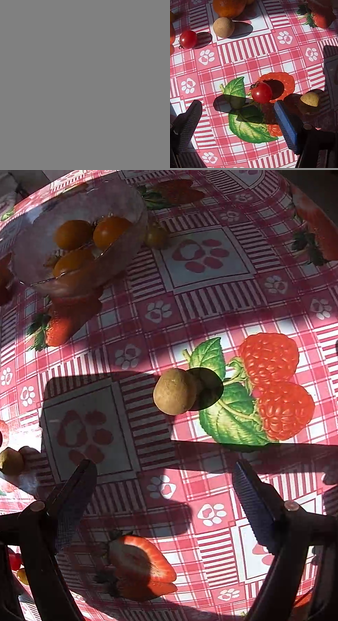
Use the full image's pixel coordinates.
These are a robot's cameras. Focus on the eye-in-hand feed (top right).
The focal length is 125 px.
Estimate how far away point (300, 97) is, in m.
0.119
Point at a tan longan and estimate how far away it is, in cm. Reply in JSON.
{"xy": [309, 99], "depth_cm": 10.8}
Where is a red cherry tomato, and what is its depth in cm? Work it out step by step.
Location: (261, 92)
Edge pixels: (251, 94), (271, 90)
Size in the image = √((271 − 251)² + (94 − 90)²) = 20 px
True size ≈ 2.0 cm
Depth = focal length × true size ÷ size in the image = 125 × 2.0 ÷ 20 = 12.5 cm
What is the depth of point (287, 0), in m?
0.151
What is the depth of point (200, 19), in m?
0.150
